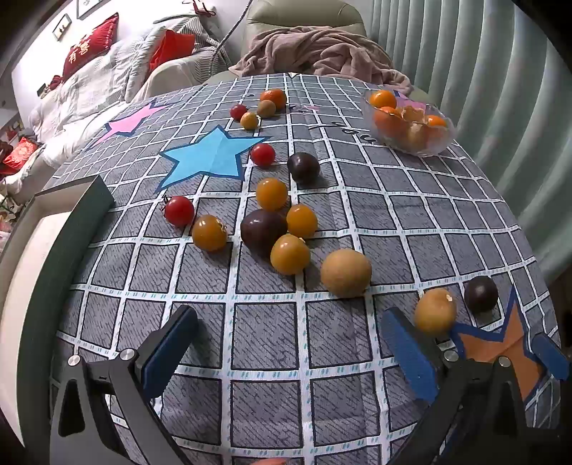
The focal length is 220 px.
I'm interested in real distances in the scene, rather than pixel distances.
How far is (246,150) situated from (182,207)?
103mm

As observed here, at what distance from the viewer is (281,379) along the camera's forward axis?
3.66 inches

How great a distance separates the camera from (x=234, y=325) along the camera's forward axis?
0.358 ft

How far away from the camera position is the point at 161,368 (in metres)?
0.065

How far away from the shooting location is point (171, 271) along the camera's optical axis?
12.7 cm

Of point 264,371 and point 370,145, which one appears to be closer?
point 264,371

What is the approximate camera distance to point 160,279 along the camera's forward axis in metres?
0.123

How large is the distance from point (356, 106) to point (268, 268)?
326 millimetres

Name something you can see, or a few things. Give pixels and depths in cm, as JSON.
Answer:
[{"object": "bench", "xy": [411, 200], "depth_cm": 16.7}]

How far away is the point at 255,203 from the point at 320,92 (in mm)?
330

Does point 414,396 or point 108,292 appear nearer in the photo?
point 414,396

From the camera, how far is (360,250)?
13.6cm

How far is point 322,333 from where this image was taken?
0.107 m

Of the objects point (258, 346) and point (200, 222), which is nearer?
point (258, 346)

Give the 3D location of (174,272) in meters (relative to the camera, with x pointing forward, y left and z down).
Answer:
(0.126, 0.073, 0.018)

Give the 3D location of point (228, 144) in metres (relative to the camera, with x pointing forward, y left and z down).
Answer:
(0.217, 0.066, -0.110)

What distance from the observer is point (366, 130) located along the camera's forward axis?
244mm

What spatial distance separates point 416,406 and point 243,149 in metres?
0.252
